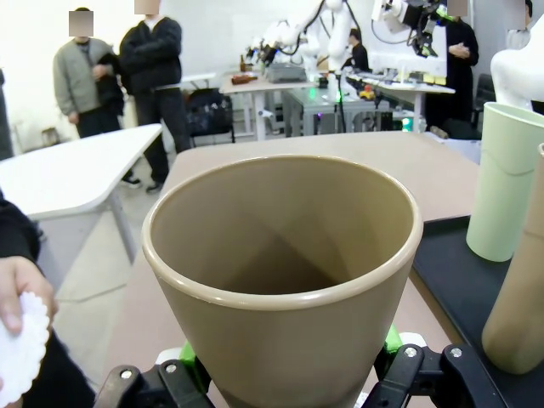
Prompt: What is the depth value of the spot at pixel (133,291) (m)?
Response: Looks like 0.28 m.

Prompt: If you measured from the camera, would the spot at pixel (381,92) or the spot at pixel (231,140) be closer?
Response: The spot at pixel (381,92) sits closer.

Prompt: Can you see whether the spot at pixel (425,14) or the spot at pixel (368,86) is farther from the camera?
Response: That's the spot at pixel (368,86).

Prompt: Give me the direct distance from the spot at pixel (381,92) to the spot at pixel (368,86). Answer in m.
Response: Somewhere around 0.12 m.

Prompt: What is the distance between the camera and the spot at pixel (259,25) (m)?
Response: It's 4.16 m away.

